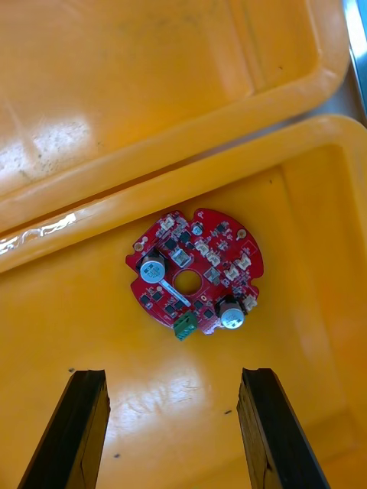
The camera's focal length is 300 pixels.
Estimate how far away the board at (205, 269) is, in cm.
20.8
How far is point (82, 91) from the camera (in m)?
0.185
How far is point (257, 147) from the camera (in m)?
0.141
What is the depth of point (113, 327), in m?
0.216
